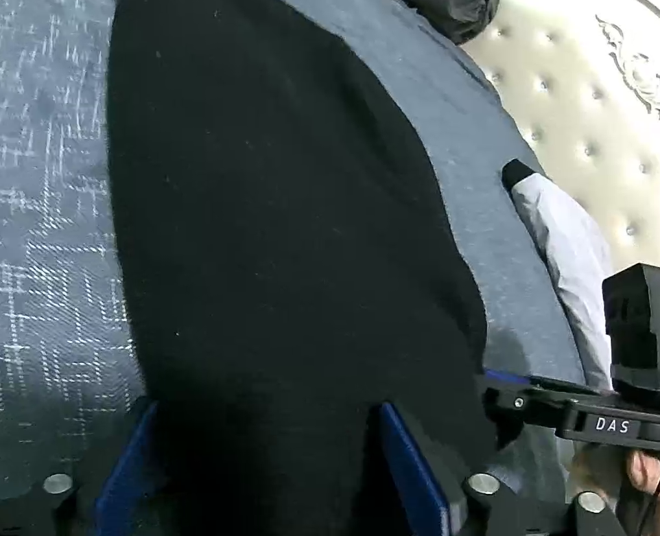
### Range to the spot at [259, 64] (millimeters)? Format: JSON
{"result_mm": 199}

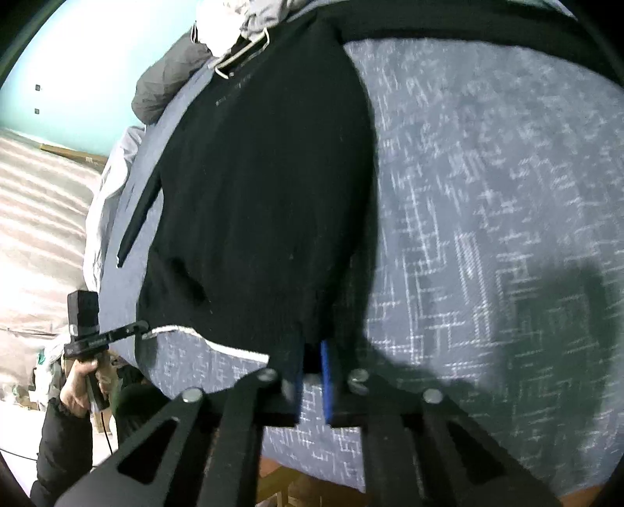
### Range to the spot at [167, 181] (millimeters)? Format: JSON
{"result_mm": 397}

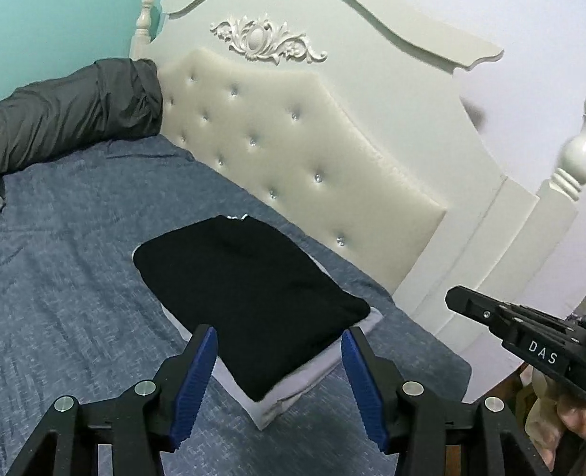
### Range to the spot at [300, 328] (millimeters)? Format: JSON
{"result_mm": 342}

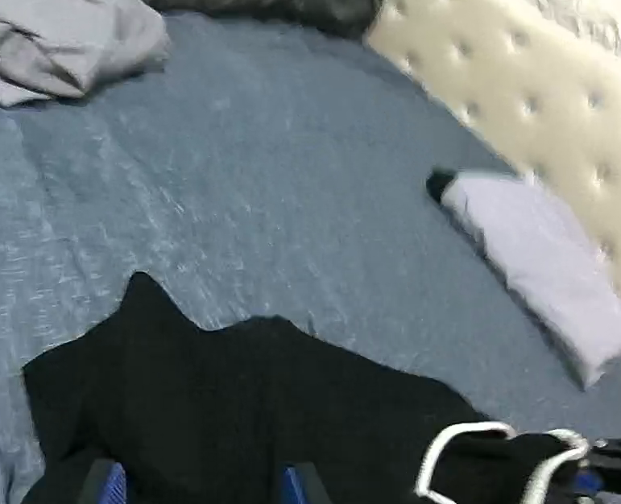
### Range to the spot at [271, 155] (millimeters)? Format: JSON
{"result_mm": 639}

